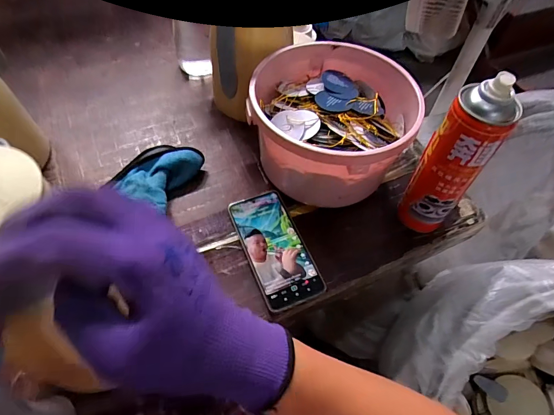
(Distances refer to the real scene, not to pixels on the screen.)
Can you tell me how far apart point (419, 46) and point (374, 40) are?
0.887 feet

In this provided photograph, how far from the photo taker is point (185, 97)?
0.66 metres

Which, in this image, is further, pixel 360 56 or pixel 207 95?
pixel 207 95

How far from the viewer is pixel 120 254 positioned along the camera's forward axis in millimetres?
171

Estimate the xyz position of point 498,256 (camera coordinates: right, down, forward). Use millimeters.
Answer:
(506, 113, 809)

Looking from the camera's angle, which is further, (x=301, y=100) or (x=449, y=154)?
(x=301, y=100)

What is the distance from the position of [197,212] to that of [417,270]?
1.618 feet

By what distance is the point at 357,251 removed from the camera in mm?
497

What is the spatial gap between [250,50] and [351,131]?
20.6cm

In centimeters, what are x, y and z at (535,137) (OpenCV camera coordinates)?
(49.7, -13.5, 68.0)

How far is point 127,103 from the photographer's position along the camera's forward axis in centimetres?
63.7

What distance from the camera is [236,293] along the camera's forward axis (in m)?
0.44

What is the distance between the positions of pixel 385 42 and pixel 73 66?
76.52 inches

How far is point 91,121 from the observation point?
60.7cm

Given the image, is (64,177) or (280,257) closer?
(280,257)

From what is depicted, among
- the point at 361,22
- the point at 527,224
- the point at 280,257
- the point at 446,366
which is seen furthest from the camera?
the point at 361,22

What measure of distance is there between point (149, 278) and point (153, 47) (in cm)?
69.2

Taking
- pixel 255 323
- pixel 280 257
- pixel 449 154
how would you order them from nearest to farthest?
pixel 255 323, pixel 449 154, pixel 280 257

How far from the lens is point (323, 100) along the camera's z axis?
0.51 metres

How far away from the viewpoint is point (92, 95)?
2.117 ft

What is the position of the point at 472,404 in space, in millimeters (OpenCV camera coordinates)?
(359, 363, 652)

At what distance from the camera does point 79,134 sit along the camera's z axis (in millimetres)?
590

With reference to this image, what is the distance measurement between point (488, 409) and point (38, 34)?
1102mm
